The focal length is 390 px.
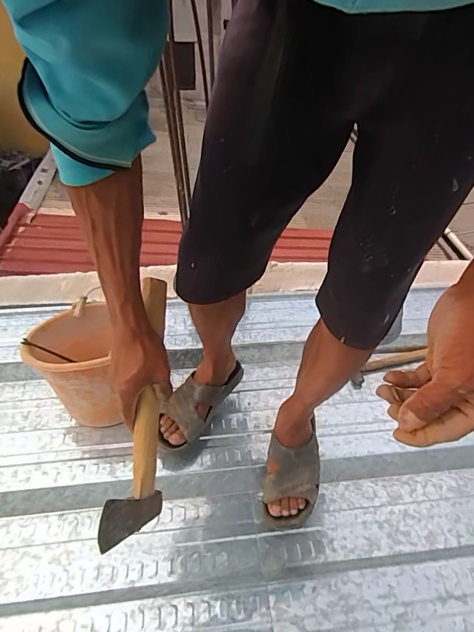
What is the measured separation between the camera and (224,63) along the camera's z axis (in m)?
0.44

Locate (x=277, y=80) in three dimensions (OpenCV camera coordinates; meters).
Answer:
(0.041, -0.240, 0.398)

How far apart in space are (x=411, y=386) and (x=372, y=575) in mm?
498

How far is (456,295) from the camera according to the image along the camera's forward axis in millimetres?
310

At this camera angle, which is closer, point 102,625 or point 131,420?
point 131,420

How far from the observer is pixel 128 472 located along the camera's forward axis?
0.79 meters

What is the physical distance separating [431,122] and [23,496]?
916 mm

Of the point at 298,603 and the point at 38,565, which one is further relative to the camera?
the point at 38,565

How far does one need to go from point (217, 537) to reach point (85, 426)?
0.37m

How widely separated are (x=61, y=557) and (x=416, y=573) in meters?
0.64

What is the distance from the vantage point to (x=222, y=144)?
1.434ft

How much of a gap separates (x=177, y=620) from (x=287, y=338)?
649mm

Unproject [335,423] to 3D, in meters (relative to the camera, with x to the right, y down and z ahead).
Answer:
(0.222, 0.244, 0.885)

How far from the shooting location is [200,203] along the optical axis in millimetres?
468

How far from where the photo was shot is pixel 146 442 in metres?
0.53

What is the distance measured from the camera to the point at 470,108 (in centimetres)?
37.6

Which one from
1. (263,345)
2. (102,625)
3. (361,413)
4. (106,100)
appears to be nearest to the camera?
(106,100)

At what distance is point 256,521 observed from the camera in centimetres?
77.7

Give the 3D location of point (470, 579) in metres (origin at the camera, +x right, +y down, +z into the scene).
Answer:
(0.404, 0.456, 0.675)

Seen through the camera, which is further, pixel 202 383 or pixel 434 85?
pixel 202 383

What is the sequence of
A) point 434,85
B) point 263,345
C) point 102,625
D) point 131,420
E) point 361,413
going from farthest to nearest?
point 263,345 > point 361,413 > point 102,625 > point 131,420 > point 434,85

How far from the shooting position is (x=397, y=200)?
404mm

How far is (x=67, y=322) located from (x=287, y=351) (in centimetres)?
54.8
